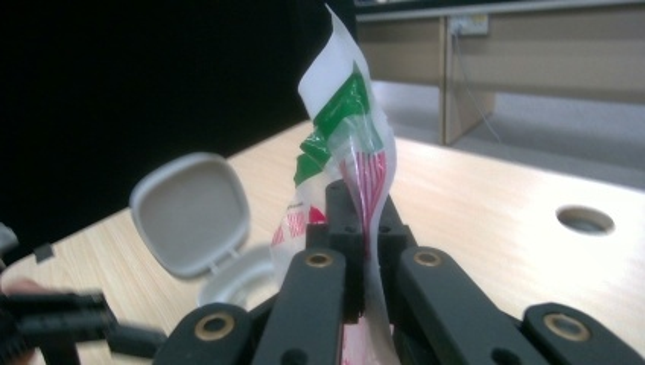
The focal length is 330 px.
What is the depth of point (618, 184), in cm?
140.7
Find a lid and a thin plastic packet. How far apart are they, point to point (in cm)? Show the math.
Lid: at (189, 206), depth ~ 22.2 cm
Thin plastic packet: at (347, 148), depth ~ 10.3 cm
Gap in the image plane ~ 10.1 cm
Depth gap = 22.2 - 10.3 = 11.9 cm
Straight-line distance = sqrt(gap in the image plane**2 + depth gap**2) = sqrt(10.1**2 + 11.9**2) = 15.6 cm
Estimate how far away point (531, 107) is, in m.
2.169
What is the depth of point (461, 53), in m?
1.635
